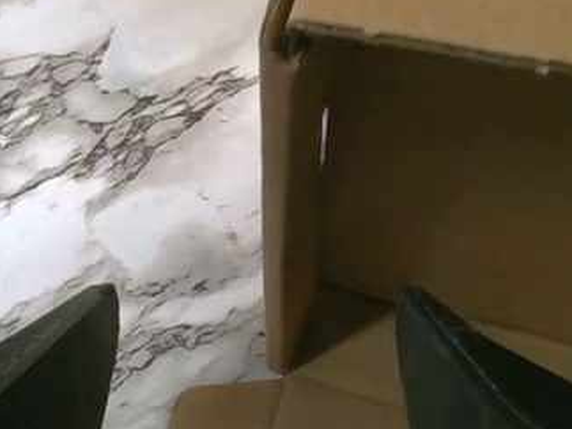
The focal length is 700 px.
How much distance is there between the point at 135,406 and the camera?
0.198 meters

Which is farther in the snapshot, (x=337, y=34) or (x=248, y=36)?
(x=248, y=36)

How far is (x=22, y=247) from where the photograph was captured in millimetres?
220

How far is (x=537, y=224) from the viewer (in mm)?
158

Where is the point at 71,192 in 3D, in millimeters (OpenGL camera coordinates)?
(-70, 7, -227)

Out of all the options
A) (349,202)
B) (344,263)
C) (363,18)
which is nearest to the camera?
(363,18)

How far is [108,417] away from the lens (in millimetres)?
197

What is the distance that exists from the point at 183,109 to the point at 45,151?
0.049m

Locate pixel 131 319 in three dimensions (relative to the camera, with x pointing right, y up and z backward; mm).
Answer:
(-46, -32, -209)

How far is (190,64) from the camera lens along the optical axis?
247mm

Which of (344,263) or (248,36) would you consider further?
(248,36)

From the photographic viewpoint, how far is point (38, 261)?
0.217 meters

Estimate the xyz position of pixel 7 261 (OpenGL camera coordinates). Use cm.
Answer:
(-8.8, -1.5, -21.8)

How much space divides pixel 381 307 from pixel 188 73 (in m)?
0.107

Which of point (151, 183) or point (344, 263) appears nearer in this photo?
point (344, 263)

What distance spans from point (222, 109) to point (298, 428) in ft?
0.358

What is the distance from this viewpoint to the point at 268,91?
9.6 cm

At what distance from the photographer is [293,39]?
0.295 ft

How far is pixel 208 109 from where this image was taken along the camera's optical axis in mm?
239

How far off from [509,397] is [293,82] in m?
0.049

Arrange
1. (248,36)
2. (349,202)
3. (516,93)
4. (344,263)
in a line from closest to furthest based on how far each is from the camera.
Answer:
(516,93), (349,202), (344,263), (248,36)
